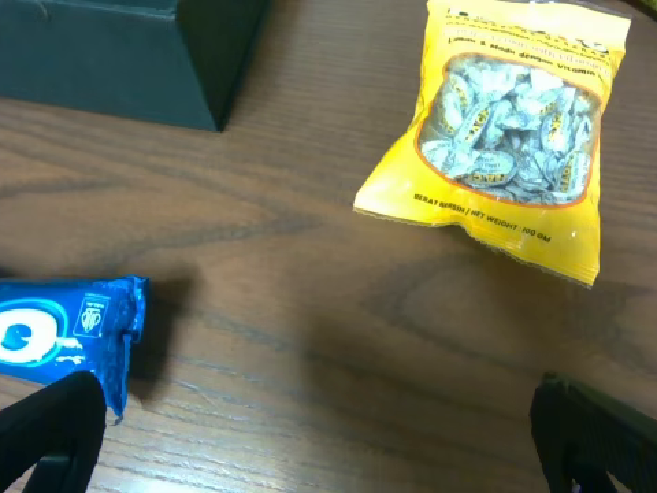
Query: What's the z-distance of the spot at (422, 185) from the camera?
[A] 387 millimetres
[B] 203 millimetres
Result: [B]
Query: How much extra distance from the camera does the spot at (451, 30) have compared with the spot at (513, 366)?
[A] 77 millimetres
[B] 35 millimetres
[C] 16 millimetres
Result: [B]
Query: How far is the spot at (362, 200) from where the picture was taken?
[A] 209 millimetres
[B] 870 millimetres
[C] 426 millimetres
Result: [A]
